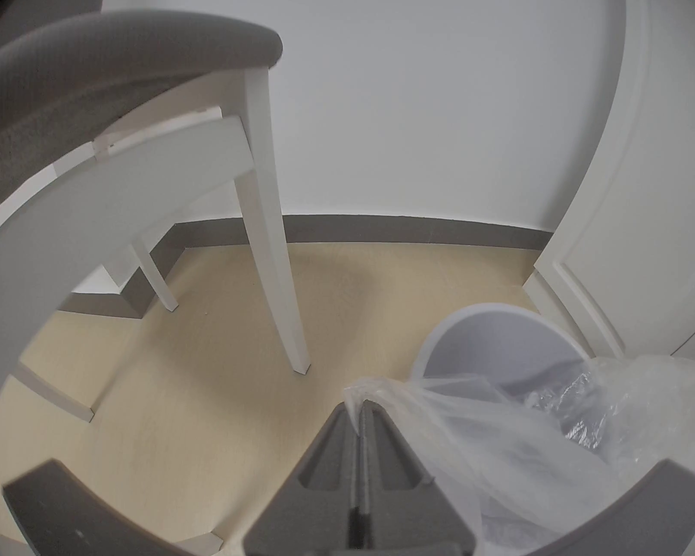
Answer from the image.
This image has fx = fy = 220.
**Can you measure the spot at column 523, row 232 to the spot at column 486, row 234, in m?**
0.172 m.

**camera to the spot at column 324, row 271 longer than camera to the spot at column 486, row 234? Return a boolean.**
False

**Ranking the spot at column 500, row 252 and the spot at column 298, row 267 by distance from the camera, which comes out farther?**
The spot at column 500, row 252.

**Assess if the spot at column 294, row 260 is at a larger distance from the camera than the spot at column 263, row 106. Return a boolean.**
True

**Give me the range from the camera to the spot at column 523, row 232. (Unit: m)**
0.675 m.

